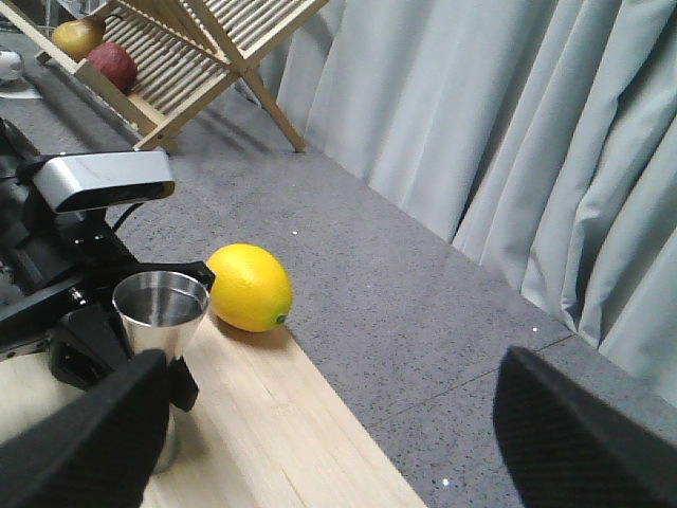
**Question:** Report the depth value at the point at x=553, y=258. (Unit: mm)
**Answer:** 612 mm.

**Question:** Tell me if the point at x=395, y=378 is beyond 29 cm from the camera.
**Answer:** yes

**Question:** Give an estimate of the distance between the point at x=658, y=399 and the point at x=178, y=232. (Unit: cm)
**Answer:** Approximately 53.7 cm.

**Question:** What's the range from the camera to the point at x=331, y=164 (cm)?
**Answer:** 89.1 cm, roughly.

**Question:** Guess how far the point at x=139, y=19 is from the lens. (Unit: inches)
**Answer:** The depth is 36.1 in.

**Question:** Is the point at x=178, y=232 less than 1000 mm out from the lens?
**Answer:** yes

